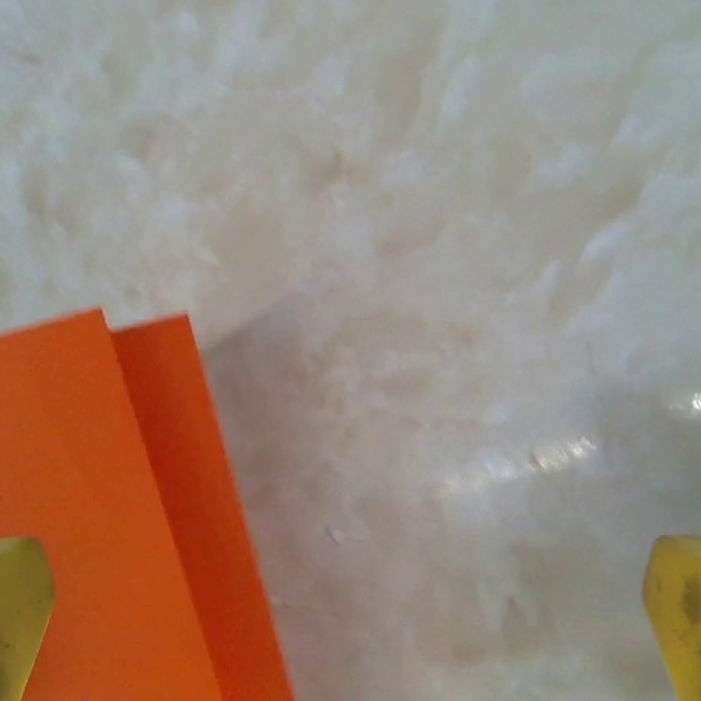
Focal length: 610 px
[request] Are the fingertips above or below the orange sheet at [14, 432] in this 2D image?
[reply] below
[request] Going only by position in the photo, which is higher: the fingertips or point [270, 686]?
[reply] the fingertips
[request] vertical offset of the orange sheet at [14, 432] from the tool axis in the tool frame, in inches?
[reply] down by 1.6 inches
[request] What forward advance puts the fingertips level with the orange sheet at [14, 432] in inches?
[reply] approximately 3.7 inches
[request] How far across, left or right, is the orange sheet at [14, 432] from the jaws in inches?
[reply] left by 4.2 inches
